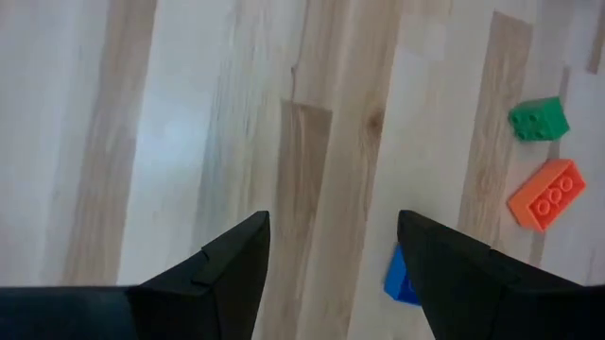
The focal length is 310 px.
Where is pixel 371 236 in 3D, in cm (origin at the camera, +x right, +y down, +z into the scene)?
(5.3, 5.2, 24.8)

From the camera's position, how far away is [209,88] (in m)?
0.21

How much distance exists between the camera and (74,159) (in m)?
0.19

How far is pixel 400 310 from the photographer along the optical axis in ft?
0.85

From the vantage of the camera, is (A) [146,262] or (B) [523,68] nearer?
(A) [146,262]

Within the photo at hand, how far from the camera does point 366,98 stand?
239 mm

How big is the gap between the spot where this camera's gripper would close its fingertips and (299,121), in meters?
0.13

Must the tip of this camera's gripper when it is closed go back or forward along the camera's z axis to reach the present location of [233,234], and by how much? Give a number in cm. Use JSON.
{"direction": "back", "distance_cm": 2.5}

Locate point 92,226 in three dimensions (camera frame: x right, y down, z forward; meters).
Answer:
(-0.138, 0.035, 0.197)

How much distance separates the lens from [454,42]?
0.26 m

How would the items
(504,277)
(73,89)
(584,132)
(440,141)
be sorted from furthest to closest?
(584,132)
(440,141)
(73,89)
(504,277)

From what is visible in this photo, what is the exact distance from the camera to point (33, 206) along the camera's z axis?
18.8cm

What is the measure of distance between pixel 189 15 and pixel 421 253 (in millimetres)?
204

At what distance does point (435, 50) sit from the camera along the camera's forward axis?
251 millimetres

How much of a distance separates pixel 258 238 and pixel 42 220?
183mm

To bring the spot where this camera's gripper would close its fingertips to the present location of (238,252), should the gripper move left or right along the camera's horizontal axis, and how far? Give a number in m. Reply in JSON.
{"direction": "left", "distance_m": 0.026}

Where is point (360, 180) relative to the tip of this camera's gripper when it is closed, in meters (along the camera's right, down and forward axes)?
(0.034, -0.013, 0.133)

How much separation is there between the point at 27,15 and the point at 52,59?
0.086 ft

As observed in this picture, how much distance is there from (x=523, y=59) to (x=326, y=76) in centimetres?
18.9

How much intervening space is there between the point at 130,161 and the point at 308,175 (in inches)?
4.79

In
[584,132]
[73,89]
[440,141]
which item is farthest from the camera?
[584,132]

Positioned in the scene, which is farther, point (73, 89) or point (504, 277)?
point (73, 89)

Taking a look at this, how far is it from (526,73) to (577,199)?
140 millimetres

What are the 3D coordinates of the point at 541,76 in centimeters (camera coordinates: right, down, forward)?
(21.9, -8.9, 28.1)

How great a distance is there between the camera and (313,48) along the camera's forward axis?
0.739ft

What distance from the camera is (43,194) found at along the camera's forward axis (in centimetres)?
18.9

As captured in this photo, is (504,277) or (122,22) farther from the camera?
(122,22)
